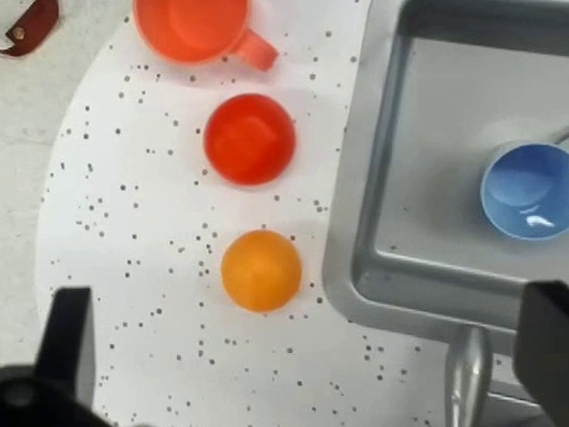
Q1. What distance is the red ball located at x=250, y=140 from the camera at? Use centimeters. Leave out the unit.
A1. 39.6

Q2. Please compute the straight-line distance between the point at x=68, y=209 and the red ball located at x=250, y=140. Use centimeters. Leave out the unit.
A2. 12.7

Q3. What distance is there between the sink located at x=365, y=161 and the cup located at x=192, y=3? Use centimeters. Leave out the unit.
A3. 11.9

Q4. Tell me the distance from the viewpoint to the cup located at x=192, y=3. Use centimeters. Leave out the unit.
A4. 38.4

